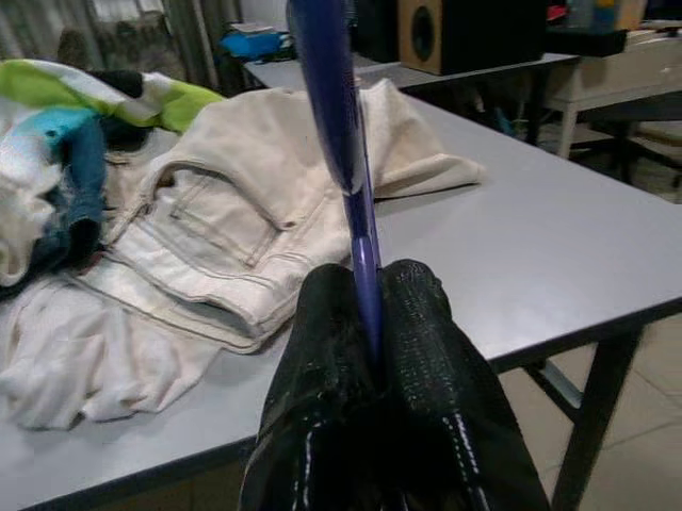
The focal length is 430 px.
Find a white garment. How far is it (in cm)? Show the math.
Position in the image: (83, 357)
Edge pixels: (72, 424), (121, 309)
Apparent span = sqrt((121 - 72)^2 + (424 - 309)^2) = 125 px
Physical span: about 6.7 cm
Depth = focal length * physical span / apparent span = 430 * 6.7 / 125 = 23.0 cm
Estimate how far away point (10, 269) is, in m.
0.318
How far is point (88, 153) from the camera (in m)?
0.387
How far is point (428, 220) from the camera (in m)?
0.411
